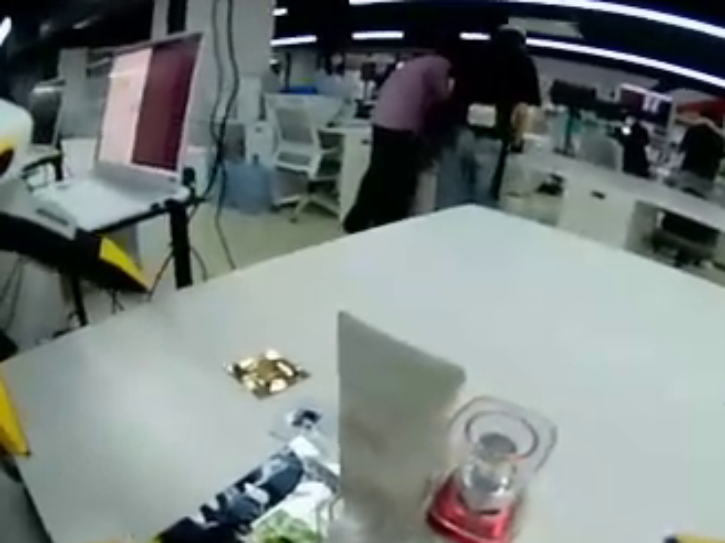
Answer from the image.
Between point [80, 252] and point [376, 334], the more distant from the lens is point [80, 252].
The camera sees point [513, 444] at a depth of fifteen centimetres.
As the crow flies, point [540, 528] to point [513, 444] is nineteen centimetres.
A straight line from point [184, 96] to point [704, 237] would be three hundred eighteen centimetres long.
The camera sees point [540, 528] at a depth of twenty-eight centimetres.
The range from the camera to point [704, 237] is two hundred fifty-two centimetres.
The distance separating point [569, 336] and point [80, 252] is roughly fifty-five centimetres.
Seen from the camera, point [569, 336] lies at a depth of fifty-seven centimetres.
